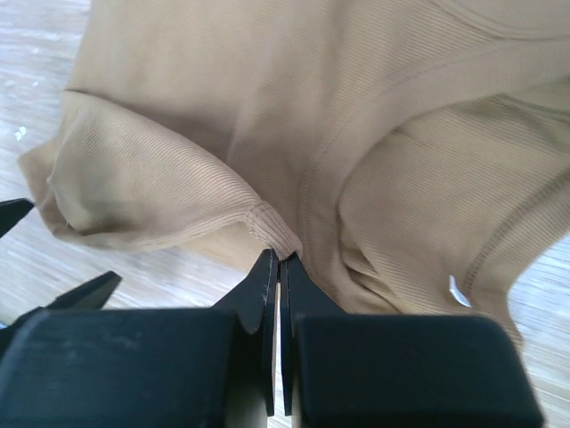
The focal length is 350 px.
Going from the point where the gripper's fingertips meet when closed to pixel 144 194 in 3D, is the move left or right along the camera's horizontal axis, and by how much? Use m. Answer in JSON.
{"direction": "left", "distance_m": 0.083}

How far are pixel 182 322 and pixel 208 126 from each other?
7.87 inches

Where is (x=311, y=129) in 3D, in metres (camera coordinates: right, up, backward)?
(0.014, 0.046, -0.193)

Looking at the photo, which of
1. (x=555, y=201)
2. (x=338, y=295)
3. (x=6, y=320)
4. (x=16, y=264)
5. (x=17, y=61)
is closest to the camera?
(x=555, y=201)

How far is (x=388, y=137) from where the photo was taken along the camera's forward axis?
0.181 meters

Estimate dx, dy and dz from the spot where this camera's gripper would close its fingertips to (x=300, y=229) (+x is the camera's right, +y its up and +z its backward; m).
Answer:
(0.011, 0.009, -0.053)

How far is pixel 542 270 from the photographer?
0.175m

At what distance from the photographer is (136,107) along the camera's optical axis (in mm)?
238

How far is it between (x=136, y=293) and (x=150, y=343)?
0.318 metres

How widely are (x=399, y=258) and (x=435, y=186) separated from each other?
0.041m

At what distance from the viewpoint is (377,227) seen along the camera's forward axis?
0.189m

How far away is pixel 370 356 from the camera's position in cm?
3.2

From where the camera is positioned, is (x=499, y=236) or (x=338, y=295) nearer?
(x=499, y=236)

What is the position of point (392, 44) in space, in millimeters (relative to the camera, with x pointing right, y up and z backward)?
(51, 81, -166)

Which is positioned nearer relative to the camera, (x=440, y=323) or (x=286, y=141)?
(x=440, y=323)

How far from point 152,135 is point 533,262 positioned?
0.698 feet

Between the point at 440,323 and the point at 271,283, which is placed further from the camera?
the point at 271,283

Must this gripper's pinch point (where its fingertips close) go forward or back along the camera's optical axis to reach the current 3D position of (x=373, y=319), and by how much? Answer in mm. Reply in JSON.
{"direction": "back", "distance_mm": 115}

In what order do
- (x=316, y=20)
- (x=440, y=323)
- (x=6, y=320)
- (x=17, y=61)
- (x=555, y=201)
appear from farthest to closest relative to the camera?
(x=6, y=320) → (x=17, y=61) → (x=316, y=20) → (x=555, y=201) → (x=440, y=323)

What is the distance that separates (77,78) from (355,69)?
0.688ft

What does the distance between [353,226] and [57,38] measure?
0.270 m

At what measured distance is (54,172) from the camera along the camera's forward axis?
24.6 centimetres

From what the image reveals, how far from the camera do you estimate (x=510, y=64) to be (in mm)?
150

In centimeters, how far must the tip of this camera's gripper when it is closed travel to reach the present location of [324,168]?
6.6

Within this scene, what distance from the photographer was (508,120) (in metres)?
0.158

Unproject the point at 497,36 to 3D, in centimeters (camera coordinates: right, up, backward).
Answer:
(9.2, 7.7, -15.0)

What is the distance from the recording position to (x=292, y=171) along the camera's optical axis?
20.2 centimetres
